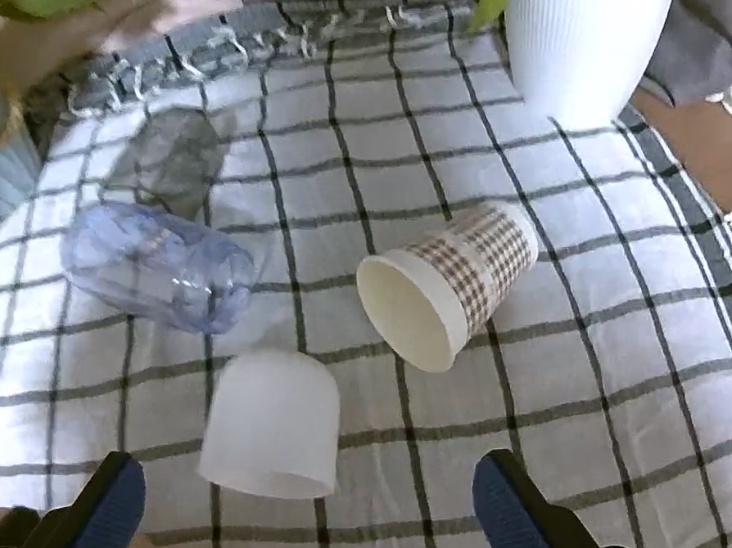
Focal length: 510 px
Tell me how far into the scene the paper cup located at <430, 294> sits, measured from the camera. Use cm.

About 23.3 cm

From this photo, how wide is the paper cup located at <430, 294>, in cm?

About 5.6 cm

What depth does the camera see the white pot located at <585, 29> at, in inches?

About 10.4 in

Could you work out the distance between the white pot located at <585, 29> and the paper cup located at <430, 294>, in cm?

About 23.4 cm

